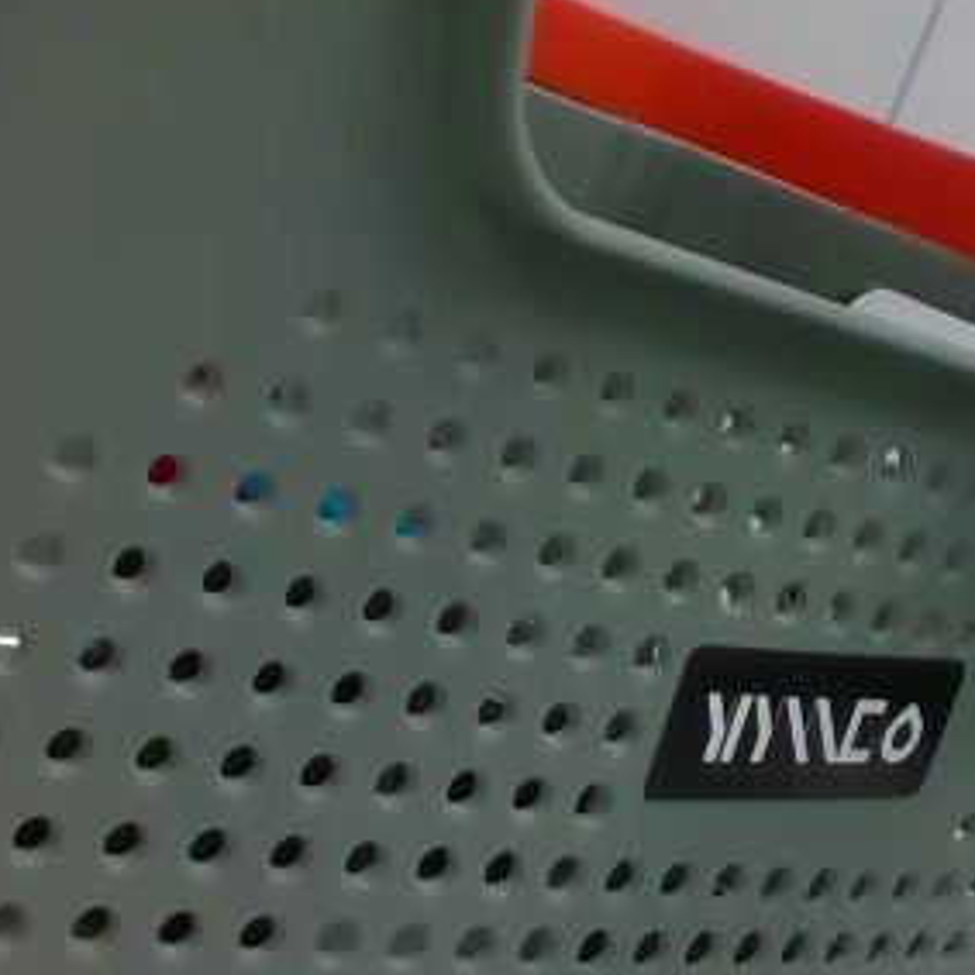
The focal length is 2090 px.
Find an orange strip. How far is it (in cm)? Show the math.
Position in the image: (611, 63)
Edge pixels: (772, 172), (802, 95)
Span in pixels = √((802 - 772)² + (172 - 95)²) = 83 px
Actual span ≈ 2.1 cm
Depth = focal length × actual span / span in pixels = 2090 × 2.1 / 83 = 52.9 cm
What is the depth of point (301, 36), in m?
0.198
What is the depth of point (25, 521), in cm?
20.3
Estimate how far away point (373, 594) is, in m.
0.231
